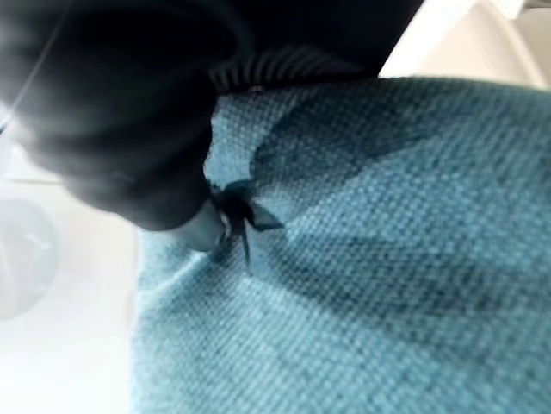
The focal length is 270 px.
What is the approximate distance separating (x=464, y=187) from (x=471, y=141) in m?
0.012

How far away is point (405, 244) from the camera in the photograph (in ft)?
0.228

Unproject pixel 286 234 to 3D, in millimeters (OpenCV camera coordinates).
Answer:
(7, 4, 83)

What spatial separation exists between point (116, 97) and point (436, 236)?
7.4 cm

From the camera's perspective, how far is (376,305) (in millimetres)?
69

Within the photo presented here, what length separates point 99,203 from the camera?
65 millimetres

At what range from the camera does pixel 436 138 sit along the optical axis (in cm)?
7.1

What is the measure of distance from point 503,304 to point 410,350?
2.2cm

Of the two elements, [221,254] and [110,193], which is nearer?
[110,193]

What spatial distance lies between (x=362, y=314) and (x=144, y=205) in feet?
0.200

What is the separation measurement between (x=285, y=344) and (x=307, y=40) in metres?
0.076

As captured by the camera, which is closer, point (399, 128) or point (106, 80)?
point (106, 80)

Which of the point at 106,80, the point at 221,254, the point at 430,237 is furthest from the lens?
the point at 221,254

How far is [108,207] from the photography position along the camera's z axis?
0.066 metres

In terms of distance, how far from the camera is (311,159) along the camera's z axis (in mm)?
78

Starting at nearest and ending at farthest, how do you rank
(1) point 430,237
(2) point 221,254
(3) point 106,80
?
(3) point 106,80
(1) point 430,237
(2) point 221,254

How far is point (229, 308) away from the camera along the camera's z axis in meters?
0.086

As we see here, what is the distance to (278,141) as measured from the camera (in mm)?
80

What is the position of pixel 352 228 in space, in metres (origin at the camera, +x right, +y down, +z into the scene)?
(0.025, 0.002, 0.075)

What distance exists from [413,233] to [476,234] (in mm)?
13

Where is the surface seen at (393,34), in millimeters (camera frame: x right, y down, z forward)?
(30, -43, 63)

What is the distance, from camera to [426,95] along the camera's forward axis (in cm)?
7.2
